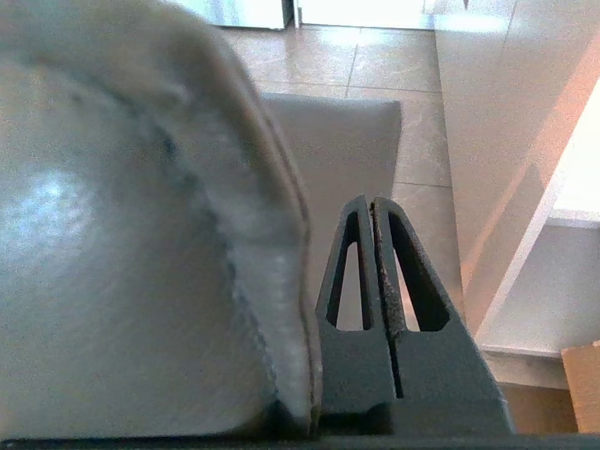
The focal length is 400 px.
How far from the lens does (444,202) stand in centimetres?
98.8

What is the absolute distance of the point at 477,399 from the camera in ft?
0.210

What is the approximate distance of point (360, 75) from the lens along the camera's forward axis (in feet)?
4.735

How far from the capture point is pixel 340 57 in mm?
1540

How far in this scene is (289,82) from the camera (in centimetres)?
145.4

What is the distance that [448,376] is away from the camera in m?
0.069

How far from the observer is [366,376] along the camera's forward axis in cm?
7.1
